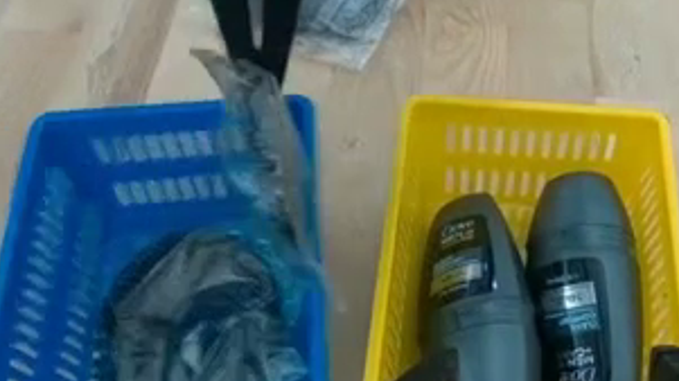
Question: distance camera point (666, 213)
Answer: 26.8cm

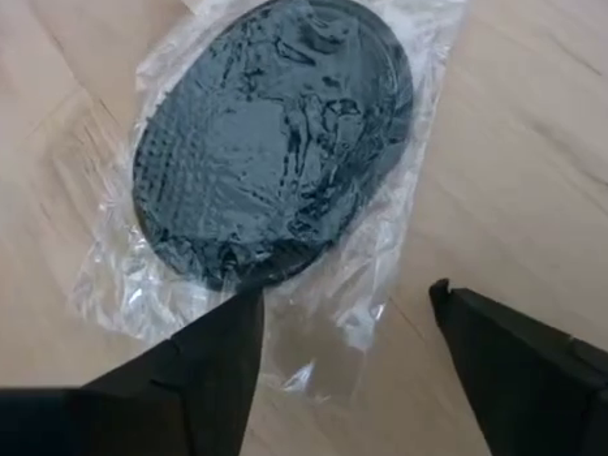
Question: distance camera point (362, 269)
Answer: 11.1cm

